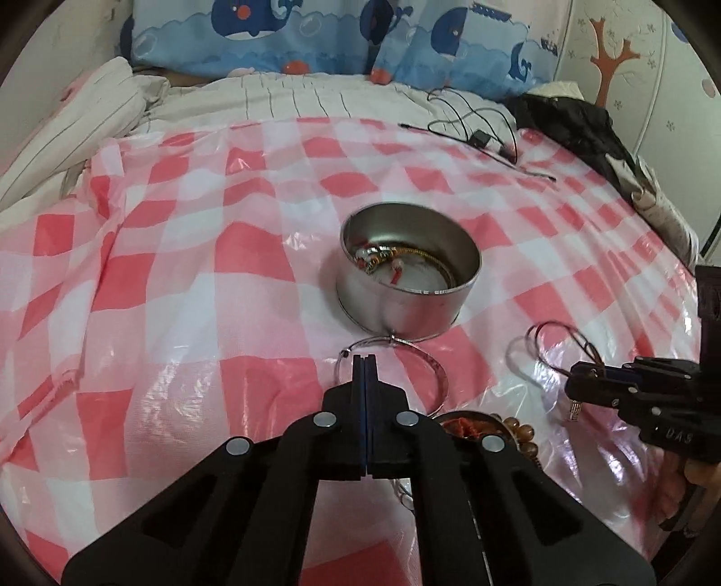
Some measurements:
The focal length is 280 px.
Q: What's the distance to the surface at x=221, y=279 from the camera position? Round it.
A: 15cm.
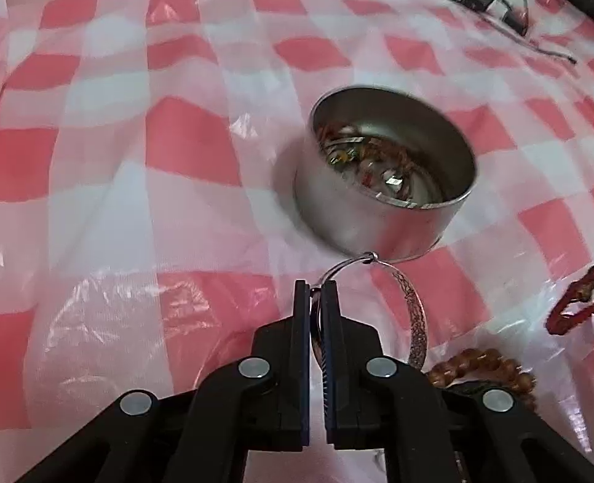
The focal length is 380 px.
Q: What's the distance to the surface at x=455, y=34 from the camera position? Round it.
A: 38cm.
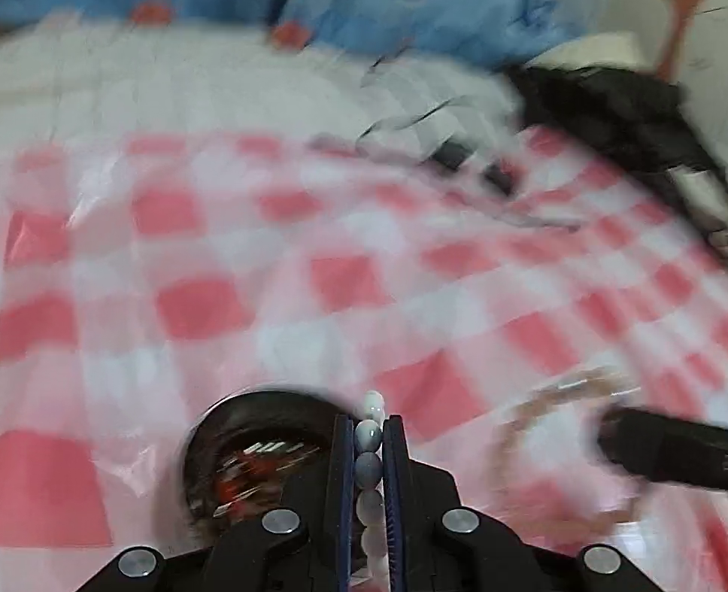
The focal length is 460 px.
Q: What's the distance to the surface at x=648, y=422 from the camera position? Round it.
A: 10cm.
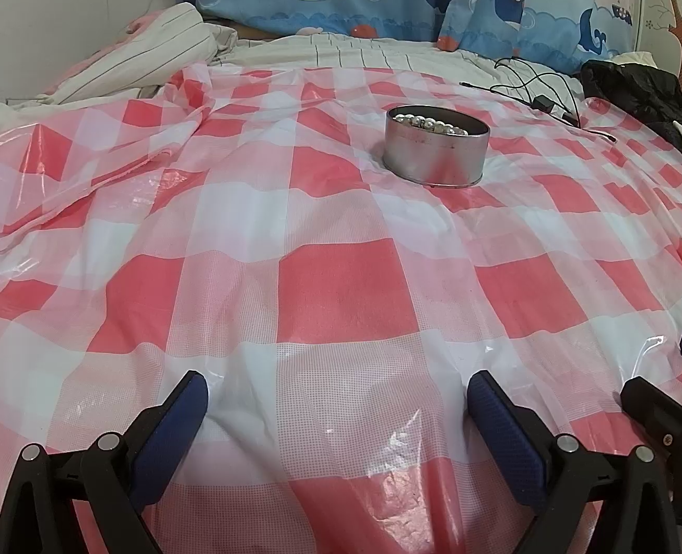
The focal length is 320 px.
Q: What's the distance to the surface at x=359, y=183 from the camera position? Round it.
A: 22cm.
